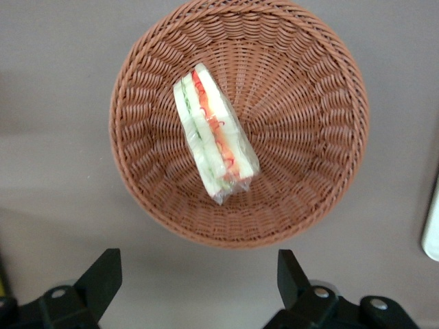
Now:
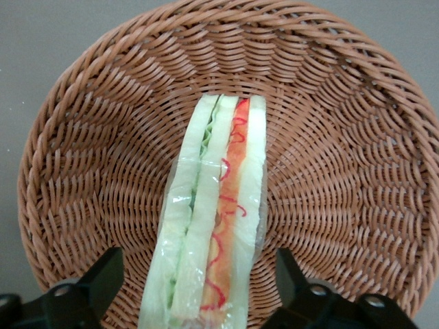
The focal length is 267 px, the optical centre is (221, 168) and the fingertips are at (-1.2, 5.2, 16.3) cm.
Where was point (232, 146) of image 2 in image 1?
[200, 98]
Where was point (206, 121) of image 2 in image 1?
[183, 97]
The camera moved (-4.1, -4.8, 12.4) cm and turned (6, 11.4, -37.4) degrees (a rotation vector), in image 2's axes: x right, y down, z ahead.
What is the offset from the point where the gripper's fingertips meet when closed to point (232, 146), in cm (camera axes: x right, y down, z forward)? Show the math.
In image 1: (200, 98)
Lens distortion: small
With the camera's turn undone = (200, 98) rotated by (-6, -11.4, 37.4) degrees = (189, 109)
Parallax in x = 189 - 232 = -43 px
Pixels from centre = 189 - 221 = -32 px
Depth = (focal length · move right - pixels from centre · move ahead) / parallax = (267 · (-4.1) - (-32) · 12.4) / (-43) = (-1094.7 - (-396.8)) / (-43) = -697.9 / (-43) = 16.2 cm
Right of the camera = (x - centre x) · depth / focal length = (232 - 221) · 16.2 / 267 = 0.7 cm
Down from the camera = (y - centre y) · depth / focal length = (146 - 168) · 16.2 / 267 = -1.3 cm
Offset = (right, down, depth) - fingertips = (0.7, -1.3, 16.2) - (-1.2, 5.2, 16.3) = (1.9, -6.5, -0.1) cm
If I closed now, would that point be between the fingertips? no
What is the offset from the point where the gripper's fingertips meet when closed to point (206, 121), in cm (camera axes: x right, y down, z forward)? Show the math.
In image 1: (183, 97)
Lens distortion: small
With the camera's turn undone = (183, 97) rotated by (-6, -11.4, 37.4) degrees = (176, 98)
Parallax in x = 176 - 206 = -30 px
Pixels from centre = 176 - 221 = -45 px
Depth = (focal length · move right - pixels from centre · move ahead) / parallax = (267 · (-4.1) - (-45) · 12.4) / (-30) = (-1094.7 - (-558)) / (-30) = -536.7 / (-30) = 17.9 cm
Right of the camera = (x - centre x) · depth / focal length = (206 - 221) · 17.9 / 267 = -1.0 cm
Down from the camera = (y - centre y) · depth / focal length = (121 - 168) · 17.9 / 267 = -3.2 cm
Offset = (right, down, depth) - fingertips = (-1.0, -3.2, 17.9) - (-1.2, 5.2, 16.3) = (0.2, -8.4, 1.6) cm
If I closed now, would that point be between the fingertips? no
